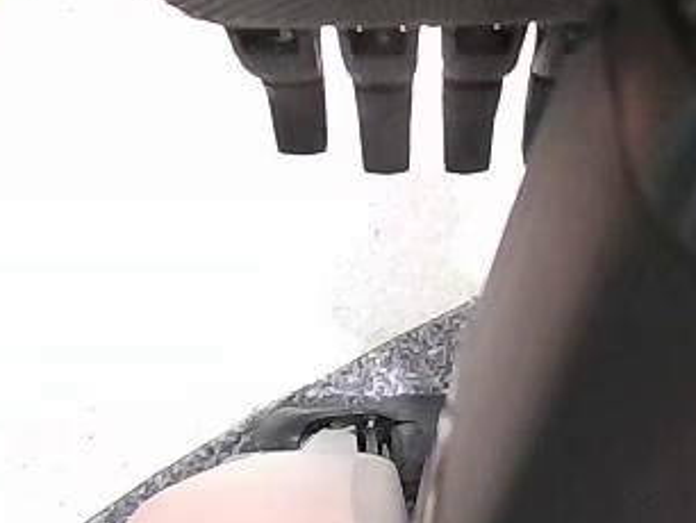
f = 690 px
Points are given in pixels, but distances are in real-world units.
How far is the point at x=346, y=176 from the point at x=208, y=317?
Around 149 millimetres.
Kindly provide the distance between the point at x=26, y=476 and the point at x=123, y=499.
Around 69 millimetres.
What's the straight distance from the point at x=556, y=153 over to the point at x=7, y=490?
Around 546 millimetres.
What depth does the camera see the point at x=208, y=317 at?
Around 538 millimetres.
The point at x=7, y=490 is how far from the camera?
Around 522 millimetres.
